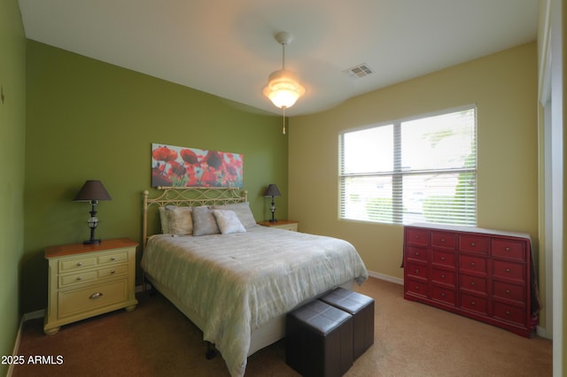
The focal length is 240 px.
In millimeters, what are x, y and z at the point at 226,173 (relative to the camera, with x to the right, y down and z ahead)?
(-934, -239, 3914)

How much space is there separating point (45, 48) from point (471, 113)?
4.77 m

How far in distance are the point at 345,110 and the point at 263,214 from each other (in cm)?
235

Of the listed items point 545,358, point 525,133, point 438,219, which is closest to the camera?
point 545,358

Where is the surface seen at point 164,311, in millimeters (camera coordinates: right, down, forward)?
(-1292, 1330, 2596)

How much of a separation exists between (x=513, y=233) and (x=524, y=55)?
1.83m

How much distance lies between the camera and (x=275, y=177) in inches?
186

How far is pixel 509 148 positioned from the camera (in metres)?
2.56

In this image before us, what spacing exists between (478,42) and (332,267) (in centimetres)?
273

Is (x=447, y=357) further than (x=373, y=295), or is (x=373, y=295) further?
(x=373, y=295)

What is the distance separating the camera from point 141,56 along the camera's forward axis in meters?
2.71

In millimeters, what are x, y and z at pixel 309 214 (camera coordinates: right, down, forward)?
(499, 499, 4574)

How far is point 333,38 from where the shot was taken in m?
2.37

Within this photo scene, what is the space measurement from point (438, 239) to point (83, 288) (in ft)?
12.1

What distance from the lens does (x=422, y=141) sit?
10.6 ft

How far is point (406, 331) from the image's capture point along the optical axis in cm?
225

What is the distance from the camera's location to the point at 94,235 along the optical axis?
2.66 meters

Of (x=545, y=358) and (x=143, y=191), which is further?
(x=143, y=191)

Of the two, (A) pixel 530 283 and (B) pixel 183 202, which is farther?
(B) pixel 183 202

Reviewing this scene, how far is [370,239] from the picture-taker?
12.2ft

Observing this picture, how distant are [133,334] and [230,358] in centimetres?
126

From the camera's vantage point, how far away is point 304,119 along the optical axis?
185 inches

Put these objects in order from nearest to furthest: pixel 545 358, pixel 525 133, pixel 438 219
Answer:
pixel 545 358, pixel 525 133, pixel 438 219
